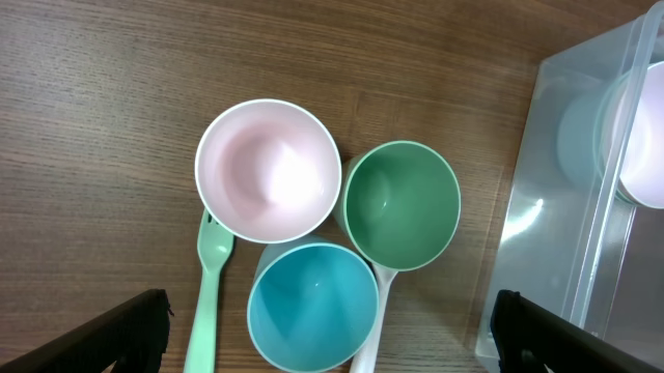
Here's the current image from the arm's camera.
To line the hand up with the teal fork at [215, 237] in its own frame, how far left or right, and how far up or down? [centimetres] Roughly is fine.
Left by 9 cm and down by 7 cm
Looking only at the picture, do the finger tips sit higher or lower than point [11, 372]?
Higher
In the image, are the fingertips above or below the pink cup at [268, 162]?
Below
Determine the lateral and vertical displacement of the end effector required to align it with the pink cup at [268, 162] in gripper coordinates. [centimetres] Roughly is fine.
Left by 5 cm and down by 2 cm
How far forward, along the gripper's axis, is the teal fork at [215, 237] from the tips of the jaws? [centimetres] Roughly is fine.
13 cm
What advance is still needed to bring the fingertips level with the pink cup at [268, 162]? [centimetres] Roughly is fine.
17 cm
